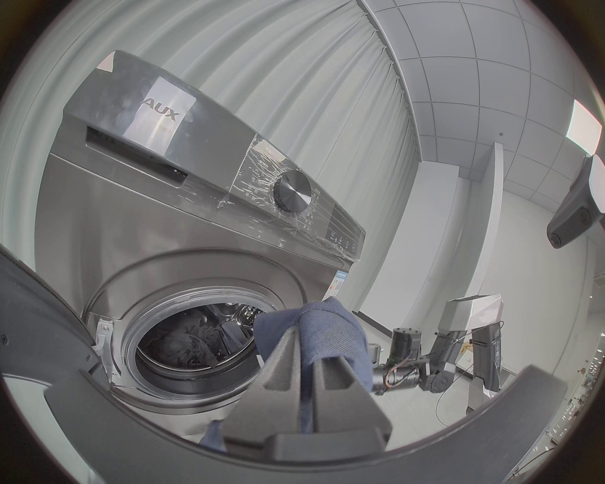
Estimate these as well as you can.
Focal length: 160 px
Do you think point (222,272) or point (344,243) is closer to the camera? Point (222,272)
Do you think point (434,279) or point (229,203) is closer to the camera? Point (229,203)
Do you think point (409,178) or point (340,148) is closer to the camera? Point (340,148)
Tell me the distance between point (434,279) and point (344,243). Roughly 98.2 inches
Quick one: depth of point (394,323)? Roughly 82.3 inches
Point (409,178) and point (229,203): distance? Roughly 111.9 inches
